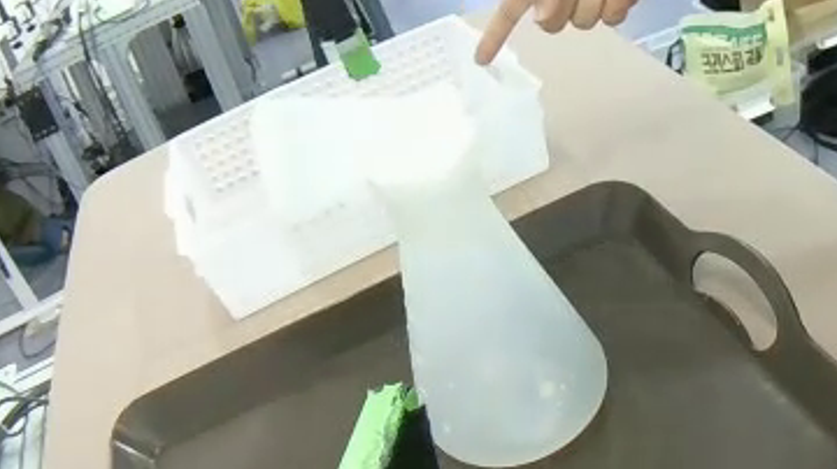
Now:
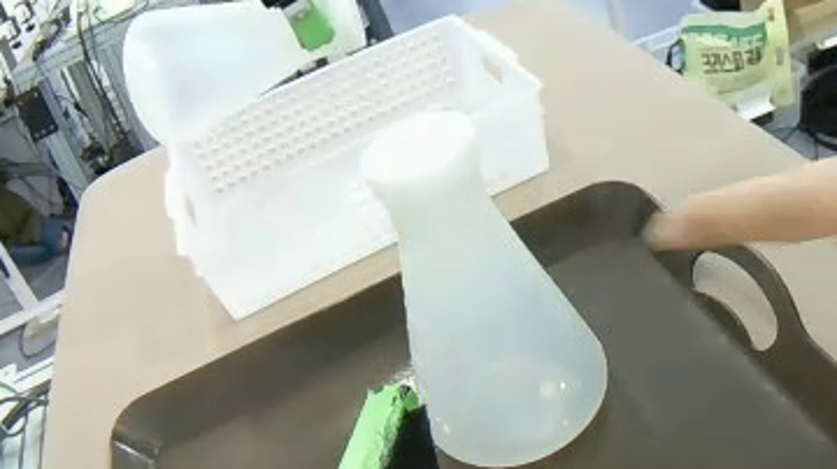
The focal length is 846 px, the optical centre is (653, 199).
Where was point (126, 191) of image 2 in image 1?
[126, 191]
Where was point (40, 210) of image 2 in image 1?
[41, 209]
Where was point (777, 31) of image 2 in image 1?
[777, 31]
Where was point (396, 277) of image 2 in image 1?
[396, 277]
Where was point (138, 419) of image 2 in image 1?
[138, 419]
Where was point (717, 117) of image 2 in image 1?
[717, 117]
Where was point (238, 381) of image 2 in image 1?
[238, 381]
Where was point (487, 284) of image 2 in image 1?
[487, 284]
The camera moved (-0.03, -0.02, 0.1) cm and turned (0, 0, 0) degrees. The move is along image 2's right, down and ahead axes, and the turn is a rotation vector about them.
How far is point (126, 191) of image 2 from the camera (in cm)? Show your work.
Same point in image 1: (126, 191)
Lens distortion: too large to triangulate
Depth by eye: about 76.7 cm
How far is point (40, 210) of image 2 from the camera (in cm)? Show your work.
Same point in image 1: (41, 209)
Lens distortion: too large to triangulate
Depth by eye: about 244.7 cm
